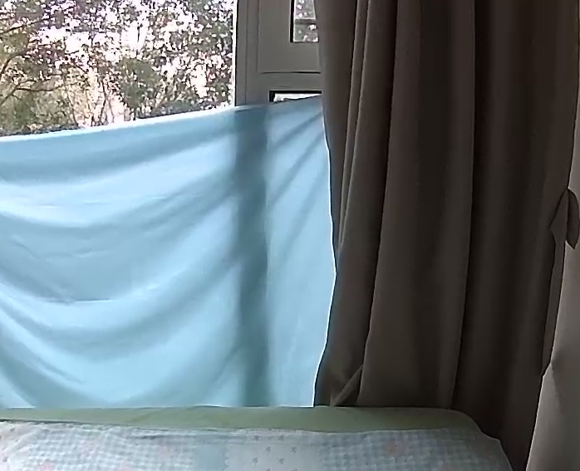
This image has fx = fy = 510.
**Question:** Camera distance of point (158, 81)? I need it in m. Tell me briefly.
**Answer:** Measured from the camera, point (158, 81) is 1.151 m away.

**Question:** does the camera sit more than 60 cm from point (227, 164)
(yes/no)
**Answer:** yes

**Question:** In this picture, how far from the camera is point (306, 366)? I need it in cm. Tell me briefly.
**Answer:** The z-distance from the camera to point (306, 366) is 125.1 cm.

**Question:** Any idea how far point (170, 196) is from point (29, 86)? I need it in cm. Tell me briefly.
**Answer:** The segment joining point (170, 196) and point (29, 86) has a length of 49.7 cm.

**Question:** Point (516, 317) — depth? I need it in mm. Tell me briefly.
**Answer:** The camera sees point (516, 317) at a depth of 970 mm.

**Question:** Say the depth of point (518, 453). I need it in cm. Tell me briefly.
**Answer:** Point (518, 453) lies at roughly 97.9 cm from the camera.

